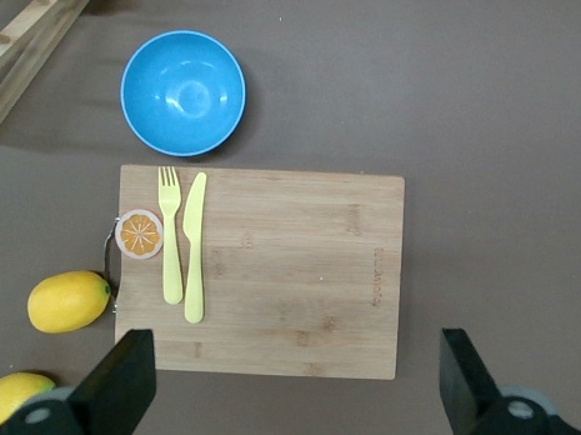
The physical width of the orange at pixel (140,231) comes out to 2 inches.
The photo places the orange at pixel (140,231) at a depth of 22 inches.
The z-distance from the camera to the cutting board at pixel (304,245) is 22 inches.
